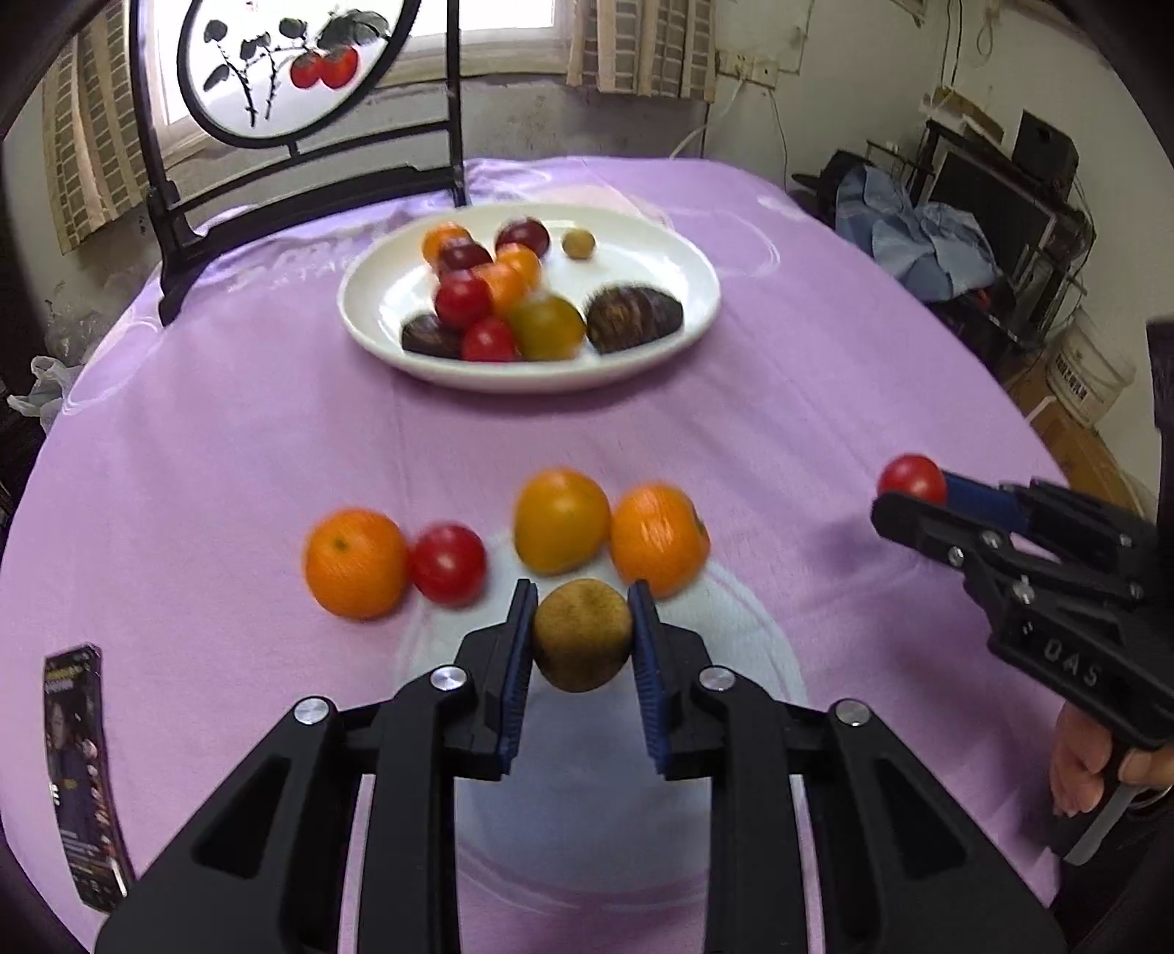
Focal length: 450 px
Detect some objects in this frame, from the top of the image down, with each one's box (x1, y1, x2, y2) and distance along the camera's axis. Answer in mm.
1. white oval plate: [338, 203, 721, 393], 321 mm
2. dark red grape: [495, 219, 551, 258], 290 mm
3. dark red grape: [437, 238, 493, 274], 263 mm
4. dark brown wrinkled fruit: [586, 285, 683, 354], 222 mm
5. dark brown wrinkled fruit: [401, 313, 462, 360], 216 mm

